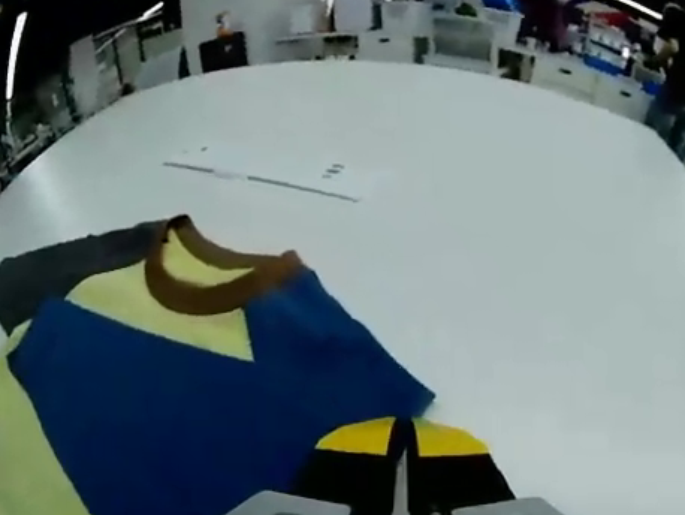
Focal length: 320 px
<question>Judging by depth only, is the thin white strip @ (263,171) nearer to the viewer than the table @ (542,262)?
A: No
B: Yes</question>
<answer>A</answer>
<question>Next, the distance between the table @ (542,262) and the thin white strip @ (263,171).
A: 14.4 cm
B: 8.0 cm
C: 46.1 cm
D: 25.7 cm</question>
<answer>D</answer>
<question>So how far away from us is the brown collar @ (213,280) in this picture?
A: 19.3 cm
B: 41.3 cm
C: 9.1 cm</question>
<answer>A</answer>
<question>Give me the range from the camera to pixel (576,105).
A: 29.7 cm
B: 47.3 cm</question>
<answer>B</answer>
